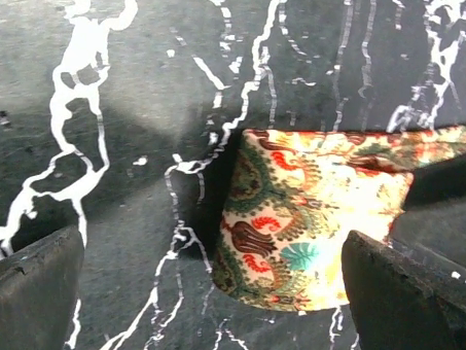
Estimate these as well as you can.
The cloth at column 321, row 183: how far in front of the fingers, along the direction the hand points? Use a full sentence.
Looking down the gripper's axis, the fingertips are behind the cloth by 2.5 cm.
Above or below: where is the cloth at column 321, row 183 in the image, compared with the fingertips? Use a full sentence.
In the image, the cloth at column 321, row 183 is above the fingertips.
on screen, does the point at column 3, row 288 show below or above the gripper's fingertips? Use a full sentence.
The point at column 3, row 288 appears below the gripper's fingertips in the image.
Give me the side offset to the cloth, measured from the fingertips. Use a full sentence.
The horizontal offset in the image from the tool tip to the cloth is 4.1 cm to the right.
